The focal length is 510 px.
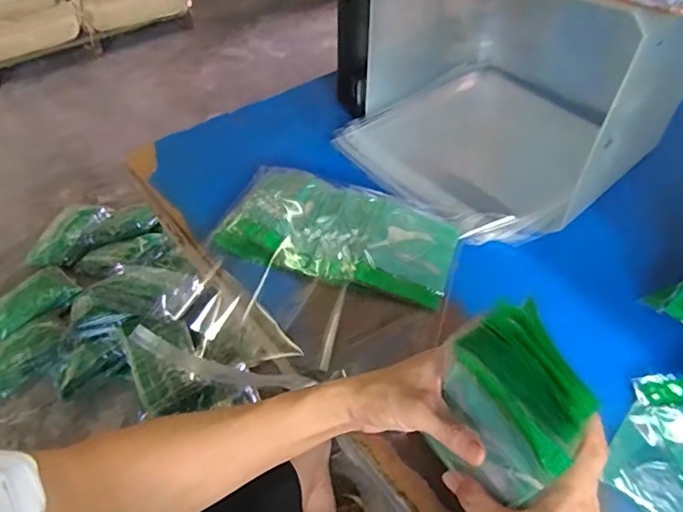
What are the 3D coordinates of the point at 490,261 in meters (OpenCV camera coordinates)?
(0.184, 0.006, 0.622)

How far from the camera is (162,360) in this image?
123.3 cm

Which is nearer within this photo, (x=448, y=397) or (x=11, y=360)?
(x=448, y=397)

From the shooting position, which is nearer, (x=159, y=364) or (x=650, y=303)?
(x=650, y=303)

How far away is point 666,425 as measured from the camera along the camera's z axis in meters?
0.48

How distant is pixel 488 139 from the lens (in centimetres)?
99.1

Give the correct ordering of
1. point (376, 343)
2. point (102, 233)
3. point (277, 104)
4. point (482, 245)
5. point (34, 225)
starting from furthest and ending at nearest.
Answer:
point (34, 225), point (102, 233), point (277, 104), point (482, 245), point (376, 343)

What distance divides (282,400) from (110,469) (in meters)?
0.14

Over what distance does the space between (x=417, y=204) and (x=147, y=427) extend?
409 mm

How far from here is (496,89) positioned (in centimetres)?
93.2

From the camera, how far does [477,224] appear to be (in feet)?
2.13

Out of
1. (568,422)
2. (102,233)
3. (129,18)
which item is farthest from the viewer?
(129,18)

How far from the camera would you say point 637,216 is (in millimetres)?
660

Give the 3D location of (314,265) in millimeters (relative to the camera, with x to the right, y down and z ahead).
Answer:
(-32, 11, 596)

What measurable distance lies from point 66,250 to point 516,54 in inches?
57.68

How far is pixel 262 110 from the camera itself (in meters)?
0.85

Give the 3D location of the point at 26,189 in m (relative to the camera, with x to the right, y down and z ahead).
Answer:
(-1.208, -0.257, 1.928)

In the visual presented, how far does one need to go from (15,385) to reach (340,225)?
3.766ft

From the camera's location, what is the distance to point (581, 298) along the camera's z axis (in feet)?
1.93

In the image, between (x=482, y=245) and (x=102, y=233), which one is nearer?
(x=482, y=245)

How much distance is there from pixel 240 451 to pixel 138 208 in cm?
134.9

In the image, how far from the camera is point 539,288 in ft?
1.96

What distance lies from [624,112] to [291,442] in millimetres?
480
